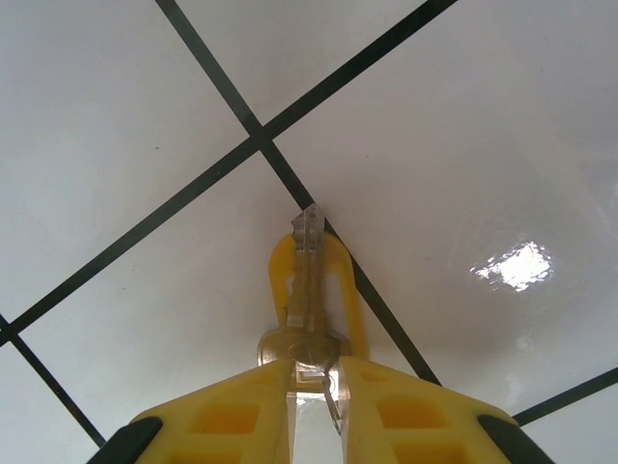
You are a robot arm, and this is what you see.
Is the point at 463,83 more distant from the camera than 0.19 m?
nope
Could you estimate how far the point at 540,442 is from the camera, in m?
0.102 m
If I'm looking through this camera, how far away is the point at 234,200, in m?
0.099 m
